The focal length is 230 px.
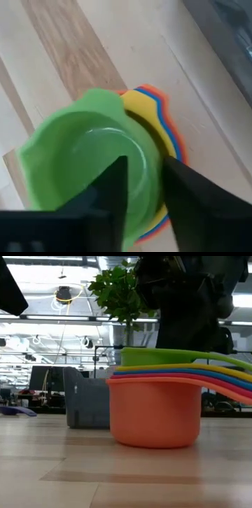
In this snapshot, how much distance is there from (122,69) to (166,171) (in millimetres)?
104

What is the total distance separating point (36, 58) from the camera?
196 mm

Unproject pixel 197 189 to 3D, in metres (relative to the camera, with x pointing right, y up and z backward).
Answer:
(0.022, -0.020, -0.071)

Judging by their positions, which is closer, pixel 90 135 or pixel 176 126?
pixel 90 135

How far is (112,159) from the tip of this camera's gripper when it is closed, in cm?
2.2

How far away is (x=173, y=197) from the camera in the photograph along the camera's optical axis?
0.086 m

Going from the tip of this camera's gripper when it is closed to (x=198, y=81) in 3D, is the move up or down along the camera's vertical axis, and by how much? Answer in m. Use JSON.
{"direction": "up", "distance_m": 0.051}

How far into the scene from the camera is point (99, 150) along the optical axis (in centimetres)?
12.5

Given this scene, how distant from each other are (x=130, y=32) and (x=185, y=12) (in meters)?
0.042

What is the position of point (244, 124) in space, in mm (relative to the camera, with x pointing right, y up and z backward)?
(79, 1, -150)

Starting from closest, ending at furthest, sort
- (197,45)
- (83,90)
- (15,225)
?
(15,225), (197,45), (83,90)

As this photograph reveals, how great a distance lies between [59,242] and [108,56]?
16.1cm

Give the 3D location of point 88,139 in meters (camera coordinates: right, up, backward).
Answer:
(-0.021, -0.007, -0.127)

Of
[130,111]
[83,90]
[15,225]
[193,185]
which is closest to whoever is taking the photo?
[15,225]

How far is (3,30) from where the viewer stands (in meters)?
0.206

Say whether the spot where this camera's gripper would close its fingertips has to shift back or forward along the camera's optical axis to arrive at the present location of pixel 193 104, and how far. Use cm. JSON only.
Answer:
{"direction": "forward", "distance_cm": 5.0}

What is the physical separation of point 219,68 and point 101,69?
8.6 centimetres

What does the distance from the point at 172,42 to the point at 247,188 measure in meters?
0.113

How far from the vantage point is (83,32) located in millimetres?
184

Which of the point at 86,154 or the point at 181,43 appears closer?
the point at 86,154

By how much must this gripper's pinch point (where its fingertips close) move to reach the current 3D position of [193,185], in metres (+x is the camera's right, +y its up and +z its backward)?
(0.012, 0.000, 0.036)

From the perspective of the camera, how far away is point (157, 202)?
0.106 metres

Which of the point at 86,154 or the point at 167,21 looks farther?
the point at 167,21

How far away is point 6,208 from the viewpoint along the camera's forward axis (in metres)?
0.200

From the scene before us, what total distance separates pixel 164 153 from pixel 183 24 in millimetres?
101

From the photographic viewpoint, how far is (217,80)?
0.155m

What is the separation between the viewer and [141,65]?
0.559 feet
